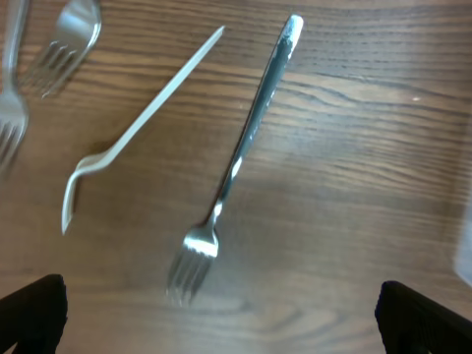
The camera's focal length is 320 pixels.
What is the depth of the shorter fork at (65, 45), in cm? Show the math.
True size ≈ 2.4 cm
Endpoints: (52, 38), (83, 56)
Size in the image = √((83 - 52)² + (56 - 38)²) = 36 px
Distance from the camera = focal length · true size / size in the image = 320 · 2.4 / 36 = 21.3 cm
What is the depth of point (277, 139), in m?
0.209
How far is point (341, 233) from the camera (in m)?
0.217
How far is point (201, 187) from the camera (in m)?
0.218
